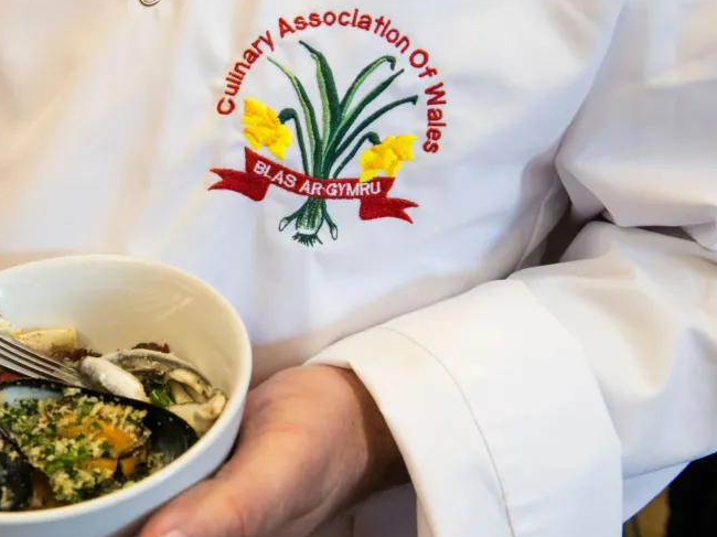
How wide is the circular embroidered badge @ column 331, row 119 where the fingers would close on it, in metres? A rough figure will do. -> 0.09 metres
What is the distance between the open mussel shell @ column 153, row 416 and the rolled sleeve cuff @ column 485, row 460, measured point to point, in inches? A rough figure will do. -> 5 inches
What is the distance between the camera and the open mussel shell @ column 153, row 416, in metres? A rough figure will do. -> 0.41 metres
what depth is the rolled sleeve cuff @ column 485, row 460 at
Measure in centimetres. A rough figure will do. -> 45 centimetres
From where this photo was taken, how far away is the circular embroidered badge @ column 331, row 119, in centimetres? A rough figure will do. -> 45 centimetres
